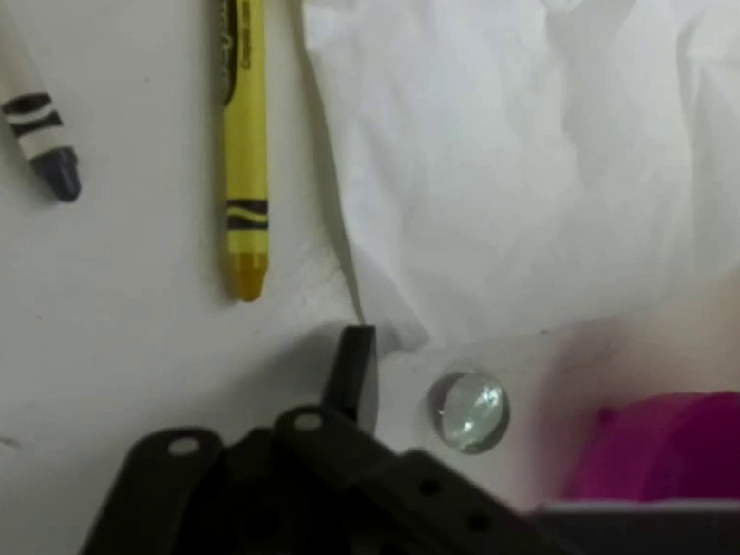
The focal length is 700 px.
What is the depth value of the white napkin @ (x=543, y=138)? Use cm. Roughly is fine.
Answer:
18cm
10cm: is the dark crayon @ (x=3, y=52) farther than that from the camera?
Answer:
yep
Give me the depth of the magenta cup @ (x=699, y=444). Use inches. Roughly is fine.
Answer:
7in
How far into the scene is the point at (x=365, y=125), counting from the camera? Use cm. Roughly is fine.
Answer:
16cm
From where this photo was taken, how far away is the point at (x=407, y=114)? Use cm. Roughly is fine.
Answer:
17cm
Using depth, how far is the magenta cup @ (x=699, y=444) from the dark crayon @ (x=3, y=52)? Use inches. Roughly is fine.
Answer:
7in
